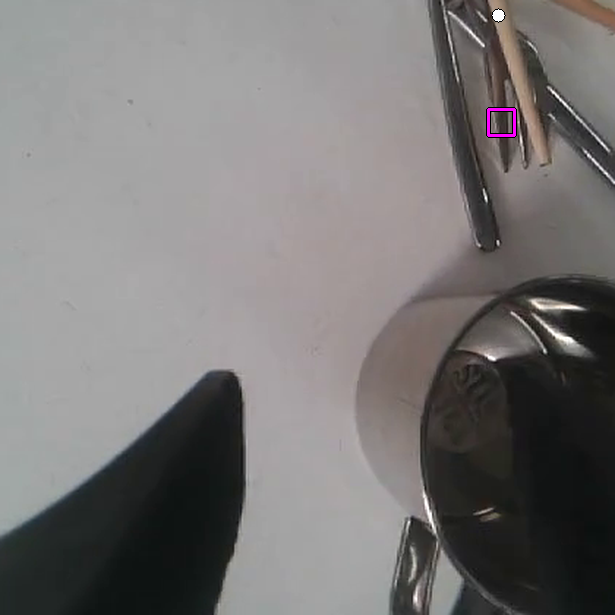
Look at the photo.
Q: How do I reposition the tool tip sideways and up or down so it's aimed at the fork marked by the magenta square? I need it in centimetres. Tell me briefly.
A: Approximately 4.5 cm to the right and 1.7 cm up.
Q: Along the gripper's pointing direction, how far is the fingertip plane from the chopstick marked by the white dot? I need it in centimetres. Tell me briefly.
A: About 16.4 cm along the axis.
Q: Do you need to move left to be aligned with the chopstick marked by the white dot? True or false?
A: false
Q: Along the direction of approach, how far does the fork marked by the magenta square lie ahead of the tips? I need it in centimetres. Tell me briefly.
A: 16.0 cm along the approach axis.
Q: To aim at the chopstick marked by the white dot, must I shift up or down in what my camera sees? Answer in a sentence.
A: Go up to aim at the chopstick marked by the white dot.
